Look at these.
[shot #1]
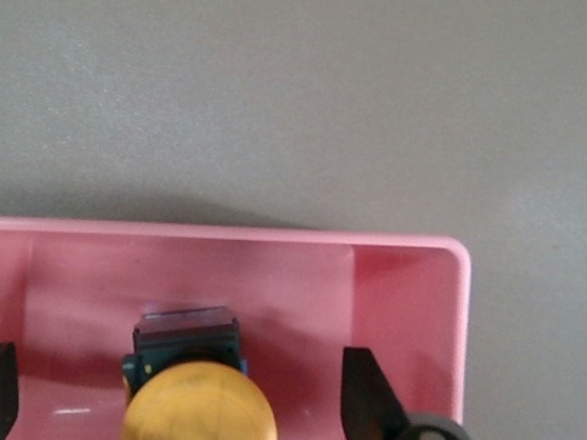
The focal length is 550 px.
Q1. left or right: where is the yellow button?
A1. left

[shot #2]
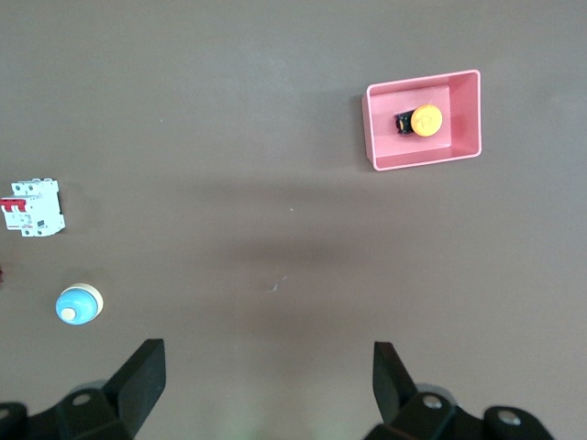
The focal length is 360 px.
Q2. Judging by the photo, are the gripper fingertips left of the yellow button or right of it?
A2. left

